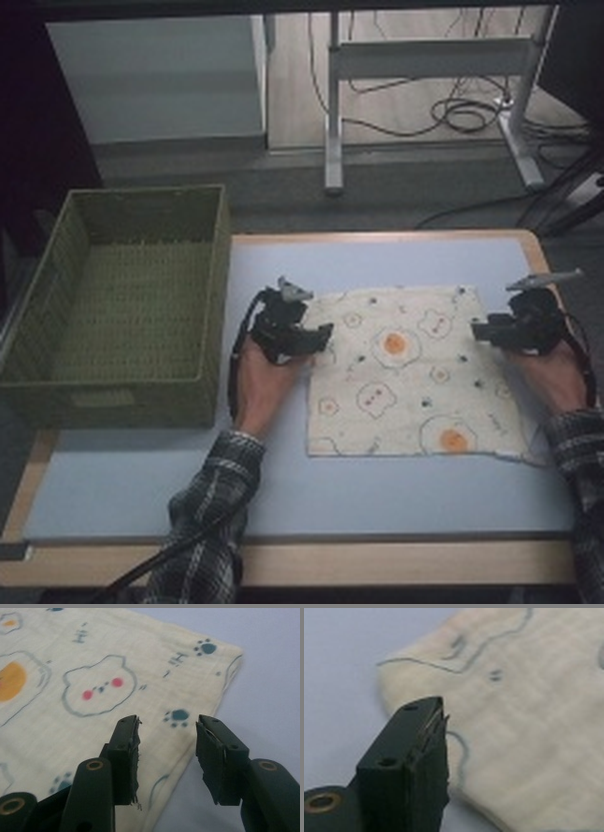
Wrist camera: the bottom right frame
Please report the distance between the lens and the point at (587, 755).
126 millimeters.
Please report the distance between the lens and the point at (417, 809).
81 millimeters.
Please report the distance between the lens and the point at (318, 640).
164 millimeters.
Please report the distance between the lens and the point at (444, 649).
156 millimeters.
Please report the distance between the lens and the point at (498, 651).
152 millimeters.
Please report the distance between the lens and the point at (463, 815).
120 millimeters.
